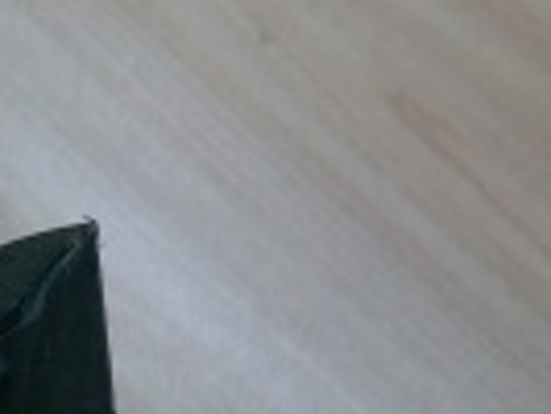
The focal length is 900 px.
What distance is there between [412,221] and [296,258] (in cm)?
3.0

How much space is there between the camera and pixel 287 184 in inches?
8.69

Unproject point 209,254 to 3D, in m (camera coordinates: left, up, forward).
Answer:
(0.014, -0.011, 0.213)

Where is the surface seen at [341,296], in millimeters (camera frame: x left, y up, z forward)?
(-16, -21, 210)

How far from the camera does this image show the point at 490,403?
20.1cm

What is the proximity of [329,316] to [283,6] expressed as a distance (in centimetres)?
8.5

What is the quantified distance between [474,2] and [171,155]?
0.306 ft

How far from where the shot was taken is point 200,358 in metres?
0.204

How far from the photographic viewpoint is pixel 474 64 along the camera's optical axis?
0.236 m

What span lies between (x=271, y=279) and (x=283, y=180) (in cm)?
2.5

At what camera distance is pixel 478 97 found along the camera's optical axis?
0.761 feet

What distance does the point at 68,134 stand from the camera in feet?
0.733

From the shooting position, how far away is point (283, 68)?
233 millimetres

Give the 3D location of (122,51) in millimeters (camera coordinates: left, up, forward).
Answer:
(37, 39, 233)

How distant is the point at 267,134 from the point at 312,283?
4.0 cm

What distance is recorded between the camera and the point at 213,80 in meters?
0.231

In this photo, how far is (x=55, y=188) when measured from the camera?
21.8cm
